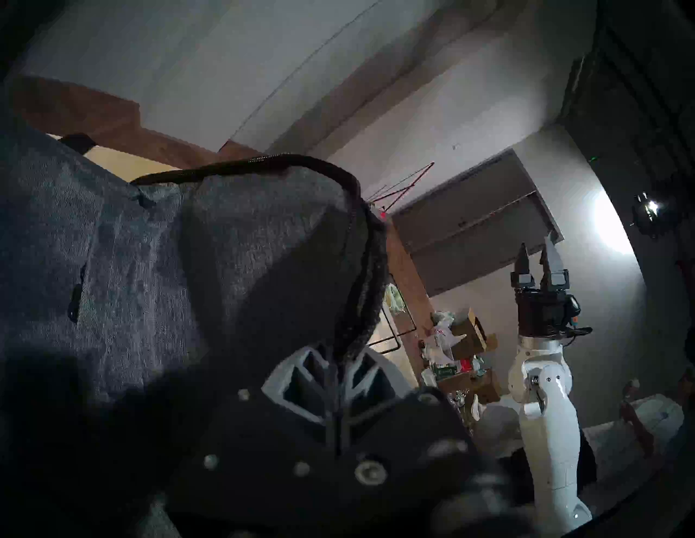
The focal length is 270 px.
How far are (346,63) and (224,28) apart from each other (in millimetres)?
866

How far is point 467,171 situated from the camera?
3880 mm

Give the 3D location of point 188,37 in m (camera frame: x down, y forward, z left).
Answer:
(-1.068, 0.981, 0.716)

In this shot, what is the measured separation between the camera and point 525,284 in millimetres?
472

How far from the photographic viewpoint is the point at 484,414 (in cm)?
224.6

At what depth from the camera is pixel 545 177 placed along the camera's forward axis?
3.392 m

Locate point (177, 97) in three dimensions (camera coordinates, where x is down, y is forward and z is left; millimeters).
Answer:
(-843, 1143, 817)

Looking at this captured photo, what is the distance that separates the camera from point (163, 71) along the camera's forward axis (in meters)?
1.082

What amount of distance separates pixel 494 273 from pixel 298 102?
3448 millimetres

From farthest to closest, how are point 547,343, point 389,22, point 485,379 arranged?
point 485,379, point 389,22, point 547,343

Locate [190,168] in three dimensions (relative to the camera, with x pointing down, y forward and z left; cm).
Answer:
(-54.9, 137.1, 84.4)

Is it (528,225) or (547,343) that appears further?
(528,225)

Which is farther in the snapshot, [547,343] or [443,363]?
[443,363]

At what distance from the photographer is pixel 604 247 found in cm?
300.6

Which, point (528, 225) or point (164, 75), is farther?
point (528, 225)

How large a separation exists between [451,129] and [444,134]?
8.4 cm

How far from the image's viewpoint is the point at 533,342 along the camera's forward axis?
420 millimetres

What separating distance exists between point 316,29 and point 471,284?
3.752m

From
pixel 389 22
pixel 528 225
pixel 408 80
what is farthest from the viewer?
pixel 528 225

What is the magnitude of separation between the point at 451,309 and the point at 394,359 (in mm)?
3730

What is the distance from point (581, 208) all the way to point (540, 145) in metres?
1.087

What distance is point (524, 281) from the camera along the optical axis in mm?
474

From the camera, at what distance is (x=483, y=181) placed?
3779 millimetres
